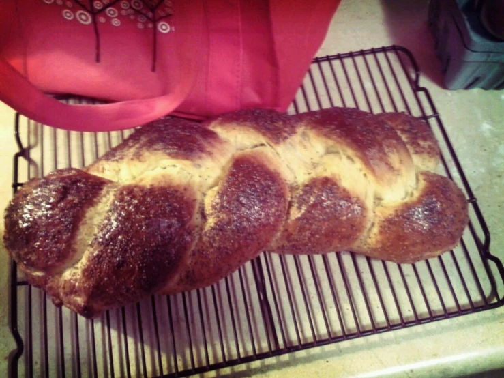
Q: Estimate the distance between the camera and the braided bread loaf near (232, 204). Use a full sentence.
A: The depth at the braided bread loaf near (232, 204) is 17.8 inches.
Q: Looking from the camera, how much further away is pixel (219, 309) than pixel (196, 227)? Use a full sentence.
A: Depth-wise, pixel (219, 309) exceeds pixel (196, 227) by 2.8 inches.
Q: Check if pixel (180, 200) is closer to camera than pixel (446, 138).
A: yes
Q: How long would a straight line from pixel (219, 309) to the braided bread loaf near (232, 204) be? Reply in plain English.
A: Straight-line distance, pixel (219, 309) to the braided bread loaf near (232, 204): 4.7 inches.
Q: Estimate the real-world distance between pixel (446, 138) and pixel (180, 200). Use a full sentence.
A: A straight line from pixel (446, 138) to pixel (180, 200) would be 11.6 inches long.
